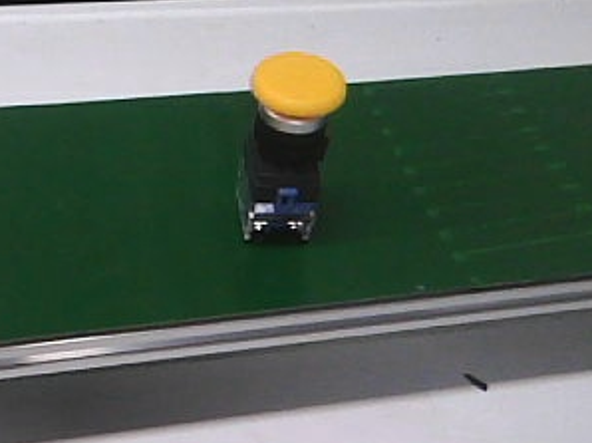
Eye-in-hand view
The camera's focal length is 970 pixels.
[request] will need to grip the yellow button at 295,84, how wide is it
[reply] 1.5 in
[request] For this image, determine the depth of the yellow button at 295,84.
[reply] 15.3 in
